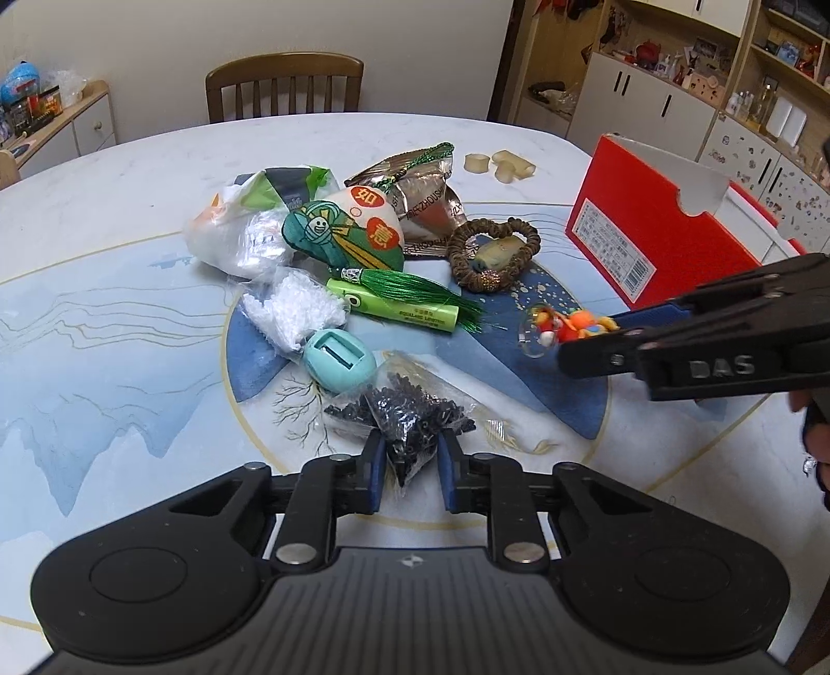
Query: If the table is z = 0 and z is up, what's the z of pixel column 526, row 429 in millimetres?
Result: 0 mm
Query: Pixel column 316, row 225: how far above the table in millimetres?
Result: 44 mm
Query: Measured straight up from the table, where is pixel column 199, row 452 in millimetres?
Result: 0 mm
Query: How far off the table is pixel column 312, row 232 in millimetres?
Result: 40 mm
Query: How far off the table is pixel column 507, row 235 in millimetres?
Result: 21 mm
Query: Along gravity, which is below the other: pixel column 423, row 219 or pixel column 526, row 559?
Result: pixel column 423, row 219
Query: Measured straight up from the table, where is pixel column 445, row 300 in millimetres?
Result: 17 mm
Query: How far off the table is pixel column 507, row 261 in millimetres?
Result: 15 mm
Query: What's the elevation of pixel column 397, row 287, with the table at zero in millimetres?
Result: 21 mm
